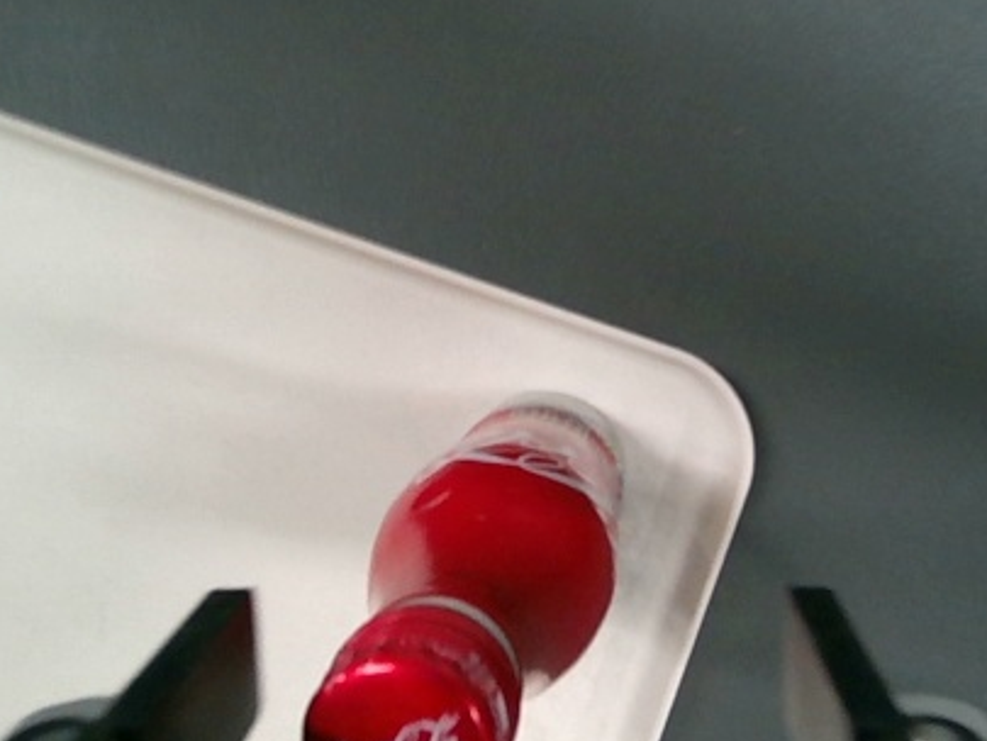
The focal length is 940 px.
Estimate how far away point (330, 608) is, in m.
0.323
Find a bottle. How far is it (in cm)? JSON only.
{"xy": [491, 566], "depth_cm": 18.9}
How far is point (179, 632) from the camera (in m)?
0.124
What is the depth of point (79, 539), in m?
0.326
